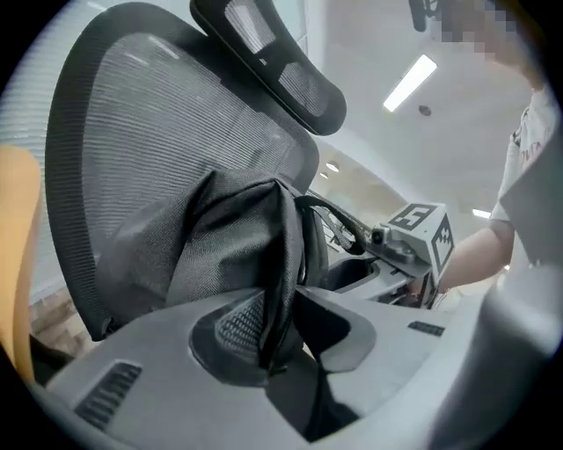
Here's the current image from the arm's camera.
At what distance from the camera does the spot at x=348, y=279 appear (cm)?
The spot at x=348, y=279 sits about 15.9 cm away.
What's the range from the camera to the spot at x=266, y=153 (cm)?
The spot at x=266, y=153 sits about 28.3 cm away.
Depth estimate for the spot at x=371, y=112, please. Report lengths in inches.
80.0 in, roughly.
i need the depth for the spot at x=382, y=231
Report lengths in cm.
Roughly 14.4 cm from the viewpoint.
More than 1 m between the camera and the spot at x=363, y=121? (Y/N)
Y
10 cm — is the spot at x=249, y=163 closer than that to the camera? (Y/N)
N
